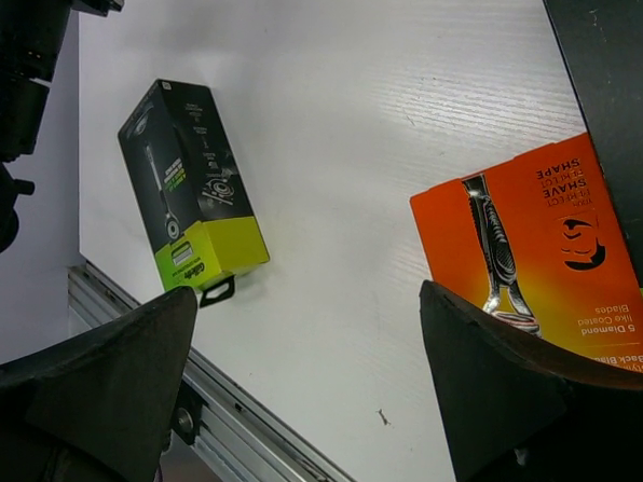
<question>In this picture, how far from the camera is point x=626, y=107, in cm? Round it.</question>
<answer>I'd say 16 cm.</answer>
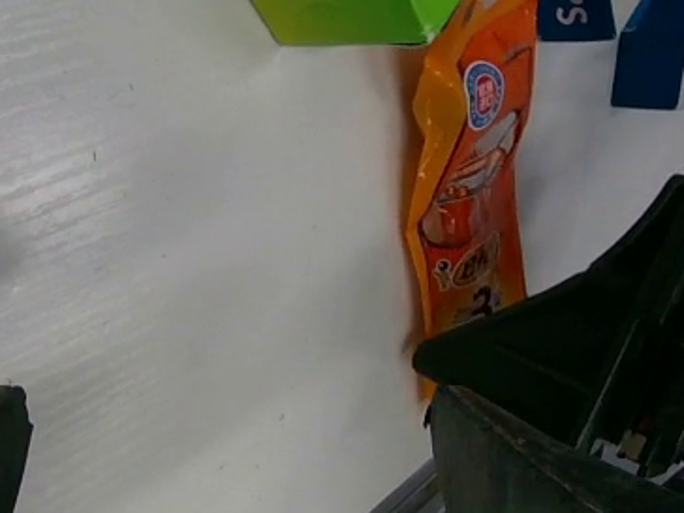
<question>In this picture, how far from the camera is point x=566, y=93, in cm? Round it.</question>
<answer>I'd say 38 cm.</answer>
